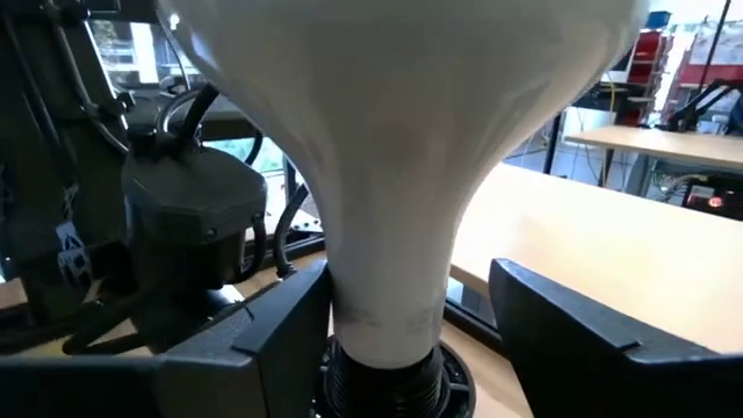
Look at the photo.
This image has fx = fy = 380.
<question>You're looking through the wrist camera. How would you move to aim straight at the bulb located at 395,151, in mm?</question>
<answer>Left by 7 mm; up by 42 mm</answer>
<question>Camera distance of the bulb located at 395,151, in mm?</question>
<answer>65 mm</answer>
